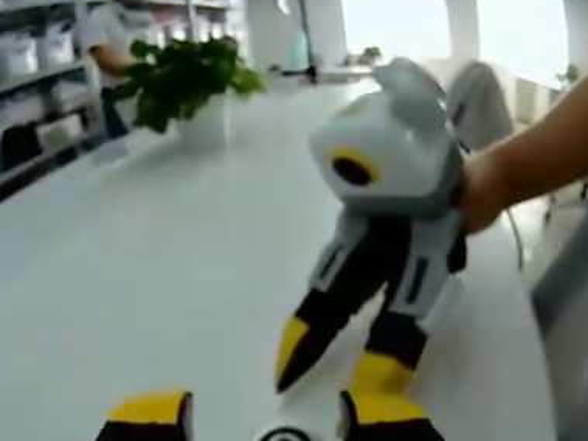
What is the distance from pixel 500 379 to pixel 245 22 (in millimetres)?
5328

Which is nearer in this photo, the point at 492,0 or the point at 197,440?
the point at 197,440

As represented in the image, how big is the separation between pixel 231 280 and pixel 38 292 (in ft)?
0.835

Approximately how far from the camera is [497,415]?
6.18 inches

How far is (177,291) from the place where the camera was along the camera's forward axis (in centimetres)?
30.3

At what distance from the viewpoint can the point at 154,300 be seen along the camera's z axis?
11.47 inches

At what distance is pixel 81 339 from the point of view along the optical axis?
245 millimetres

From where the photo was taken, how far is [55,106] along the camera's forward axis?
2.106 meters

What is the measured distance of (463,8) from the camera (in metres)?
3.919

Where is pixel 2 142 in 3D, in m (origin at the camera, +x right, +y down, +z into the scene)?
(-1.754, -0.521, 1.388)

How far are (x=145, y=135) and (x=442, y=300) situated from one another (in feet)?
3.880

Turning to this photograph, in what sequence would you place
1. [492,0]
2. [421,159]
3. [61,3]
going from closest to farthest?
1. [421,159]
2. [61,3]
3. [492,0]

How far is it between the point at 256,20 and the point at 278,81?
144.50 inches

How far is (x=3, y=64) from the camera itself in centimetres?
121.2

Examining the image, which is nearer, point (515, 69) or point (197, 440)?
point (197, 440)

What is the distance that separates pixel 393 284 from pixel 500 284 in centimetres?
17.1

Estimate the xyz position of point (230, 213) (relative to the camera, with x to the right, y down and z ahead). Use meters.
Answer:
(-0.086, -0.010, 0.444)

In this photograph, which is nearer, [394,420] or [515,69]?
[394,420]

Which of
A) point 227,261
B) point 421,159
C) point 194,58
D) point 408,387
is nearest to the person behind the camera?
point 421,159

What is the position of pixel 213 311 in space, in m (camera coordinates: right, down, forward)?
(-0.070, 0.079, 0.274)

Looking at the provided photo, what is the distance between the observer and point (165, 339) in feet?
0.806

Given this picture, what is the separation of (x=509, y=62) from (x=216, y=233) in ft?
17.804

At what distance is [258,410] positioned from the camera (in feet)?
0.610
